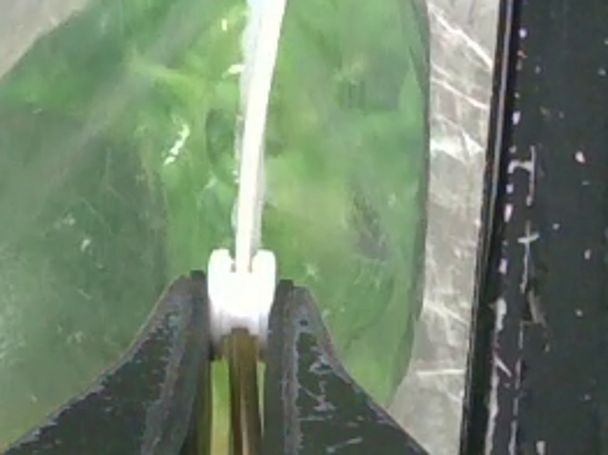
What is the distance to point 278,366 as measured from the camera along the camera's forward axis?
0.108m

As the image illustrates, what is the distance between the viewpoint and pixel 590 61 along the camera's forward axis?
1.372 ft

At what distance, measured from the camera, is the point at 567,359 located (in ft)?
1.214

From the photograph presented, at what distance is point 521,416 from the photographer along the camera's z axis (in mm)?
361

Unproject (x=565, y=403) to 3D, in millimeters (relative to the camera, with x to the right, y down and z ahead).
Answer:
(94, 63, 364)

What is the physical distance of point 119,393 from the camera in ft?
0.325

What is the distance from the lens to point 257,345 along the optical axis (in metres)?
0.114

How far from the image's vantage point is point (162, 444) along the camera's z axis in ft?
0.281

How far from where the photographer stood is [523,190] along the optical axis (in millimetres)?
392

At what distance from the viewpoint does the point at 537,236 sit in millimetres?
387

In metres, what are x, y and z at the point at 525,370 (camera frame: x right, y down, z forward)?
(0.081, 0.052, 0.367)

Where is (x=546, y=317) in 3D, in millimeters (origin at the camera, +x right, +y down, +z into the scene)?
(90, 33, 375)
